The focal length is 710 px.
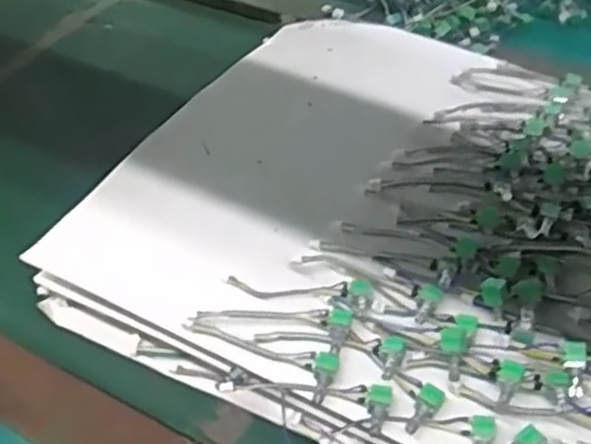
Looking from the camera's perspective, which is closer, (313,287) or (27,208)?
(313,287)

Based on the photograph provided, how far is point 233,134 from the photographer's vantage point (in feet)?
1.751

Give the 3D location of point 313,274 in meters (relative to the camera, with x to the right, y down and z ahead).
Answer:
(0.011, 0.032, 0.435)

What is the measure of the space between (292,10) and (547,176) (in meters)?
0.384

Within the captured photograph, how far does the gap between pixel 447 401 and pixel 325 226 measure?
0.138 metres

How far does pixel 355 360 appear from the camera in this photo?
15.80 inches

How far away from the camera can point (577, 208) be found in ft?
1.478

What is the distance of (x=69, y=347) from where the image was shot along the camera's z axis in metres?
0.495

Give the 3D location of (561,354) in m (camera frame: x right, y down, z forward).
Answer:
(0.143, 0.072, 0.368)

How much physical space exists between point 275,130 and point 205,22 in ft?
0.921

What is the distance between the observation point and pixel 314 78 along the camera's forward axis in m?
0.586

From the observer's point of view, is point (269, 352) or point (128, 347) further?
point (128, 347)

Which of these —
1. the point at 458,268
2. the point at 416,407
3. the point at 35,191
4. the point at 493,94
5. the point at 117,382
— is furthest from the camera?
the point at 35,191

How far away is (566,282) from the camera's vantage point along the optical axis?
0.414 metres

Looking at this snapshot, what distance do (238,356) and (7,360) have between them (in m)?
0.160

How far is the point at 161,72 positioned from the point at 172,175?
0.762 ft

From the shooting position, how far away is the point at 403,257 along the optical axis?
0.435m

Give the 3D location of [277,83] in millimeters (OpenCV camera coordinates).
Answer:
(-13, -112, 579)

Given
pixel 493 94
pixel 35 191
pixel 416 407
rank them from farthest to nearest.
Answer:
pixel 35 191
pixel 493 94
pixel 416 407

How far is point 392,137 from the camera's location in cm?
51.4

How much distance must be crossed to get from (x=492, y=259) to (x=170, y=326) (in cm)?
19.8

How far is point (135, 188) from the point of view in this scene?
1.637 feet

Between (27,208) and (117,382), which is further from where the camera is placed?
(27,208)
